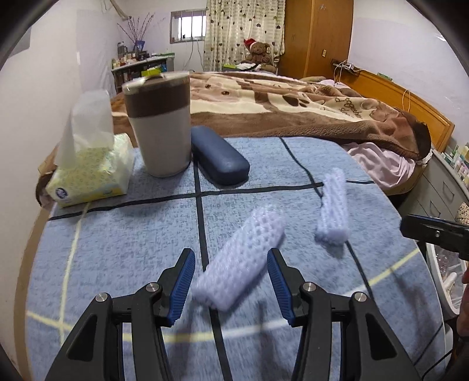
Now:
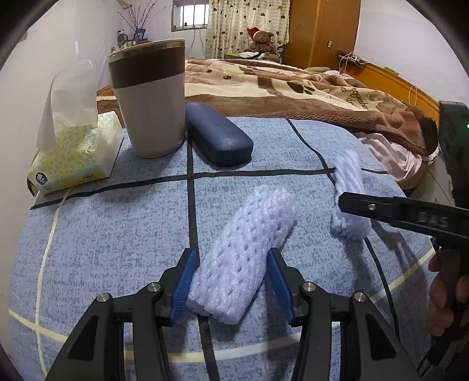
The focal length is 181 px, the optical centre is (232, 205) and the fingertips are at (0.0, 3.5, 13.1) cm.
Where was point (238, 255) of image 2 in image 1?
[239, 257]
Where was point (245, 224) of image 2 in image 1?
[245, 234]
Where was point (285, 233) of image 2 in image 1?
[276, 239]
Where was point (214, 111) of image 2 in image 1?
[215, 134]
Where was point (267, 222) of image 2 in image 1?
[262, 233]
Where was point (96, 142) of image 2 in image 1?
[115, 163]
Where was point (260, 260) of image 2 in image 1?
[256, 261]
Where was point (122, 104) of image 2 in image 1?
[137, 131]
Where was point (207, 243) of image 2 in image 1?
[214, 248]
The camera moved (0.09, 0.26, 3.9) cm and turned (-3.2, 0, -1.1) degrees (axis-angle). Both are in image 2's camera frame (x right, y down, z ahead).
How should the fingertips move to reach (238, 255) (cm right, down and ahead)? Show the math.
In image 1: (239, 257)
Lens distortion: too large to triangulate
Depth ≈ 11.0 cm
Right of the camera = (x - centre x) * depth / focal length = (238 - 232) * 11.0 / 181 = 0.4 cm
Down from the camera = (y - centre y) * depth / focal length = (255 - 205) * 11.0 / 181 = 3.0 cm
Offset = (right, down, depth) - fingertips = (0.4, 3.0, 11.0) - (0.0, 3.5, 13.1) = (0.4, -0.5, -2.1) cm
Between the fingers? yes
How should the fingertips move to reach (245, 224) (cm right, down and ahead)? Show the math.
In image 1: (245, 234)
Lens distortion: small
Corrected for the turn = (245, 234) rotated by (3.2, 0, 1.1) degrees = (244, 224)
Parallax in x = 244 - 245 = -1 px, too small to triangulate
Depth ≈ 12.4 cm
Right of the camera = (x - centre x) * depth / focal length = (245 - 232) * 12.4 / 181 = 0.9 cm
Down from the camera = (y - centre y) * depth / focal length = (224 - 205) * 12.4 / 181 = 1.3 cm
Offset = (right, down, depth) - fingertips = (0.9, 1.3, 12.4) - (0.0, 3.5, 13.1) = (0.9, -2.2, -0.7) cm
Between the fingers? no
